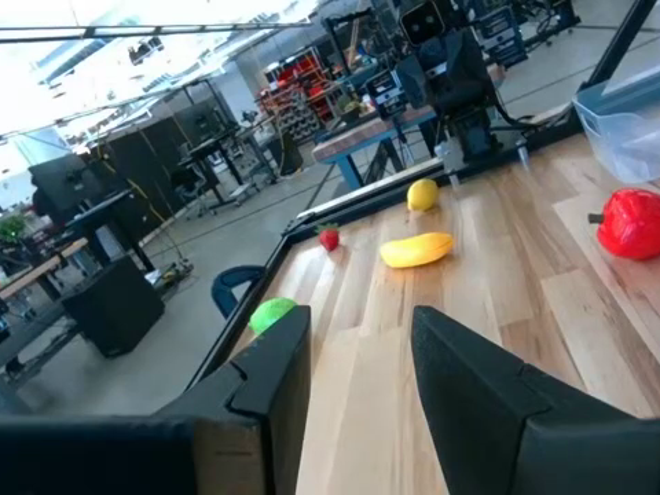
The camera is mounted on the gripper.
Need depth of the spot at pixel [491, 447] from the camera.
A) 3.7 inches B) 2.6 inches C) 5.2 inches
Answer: B) 2.6 inches
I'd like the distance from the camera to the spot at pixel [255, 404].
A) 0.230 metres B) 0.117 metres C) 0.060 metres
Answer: C) 0.060 metres
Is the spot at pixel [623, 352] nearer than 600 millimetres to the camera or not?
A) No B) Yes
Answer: B) Yes
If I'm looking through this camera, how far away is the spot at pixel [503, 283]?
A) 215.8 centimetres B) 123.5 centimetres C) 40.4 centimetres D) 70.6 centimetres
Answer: C) 40.4 centimetres
